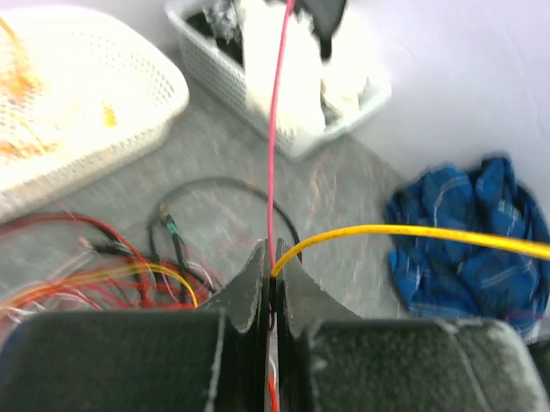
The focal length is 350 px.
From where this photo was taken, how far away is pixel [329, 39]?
Relative to the camera, pixel [329, 39] sits at a depth of 21.9 inches.
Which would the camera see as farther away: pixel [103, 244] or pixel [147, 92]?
Checking pixel [103, 244] against pixel [147, 92], the farther from the camera turns out to be pixel [147, 92].
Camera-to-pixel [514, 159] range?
Along the camera's viewing axis, pixel [514, 159] is 22.5 inches out.
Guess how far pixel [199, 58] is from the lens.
The range from the camera to pixel [199, 58] is 22.7 inches.
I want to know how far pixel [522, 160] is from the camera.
The camera's distance to pixel [522, 160] comes out to 22.2 inches.
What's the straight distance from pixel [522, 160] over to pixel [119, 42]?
The 3D distance between pixel [522, 160] and pixel [119, 42] comes to 26.2 inches.
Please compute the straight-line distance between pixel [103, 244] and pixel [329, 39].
The distance from pixel [103, 244] to pixel [329, 39] is 17.6 inches.
